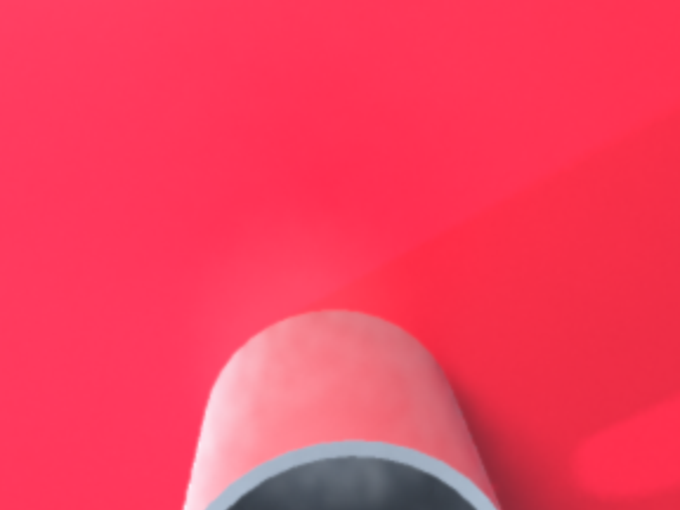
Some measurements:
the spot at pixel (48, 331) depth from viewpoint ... 0.338 m
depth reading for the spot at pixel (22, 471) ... 0.345 m
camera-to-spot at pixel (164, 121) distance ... 0.330 m
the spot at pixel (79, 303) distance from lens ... 0.337 m
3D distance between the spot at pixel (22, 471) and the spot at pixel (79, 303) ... 0.046 m
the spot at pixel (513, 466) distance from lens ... 0.349 m
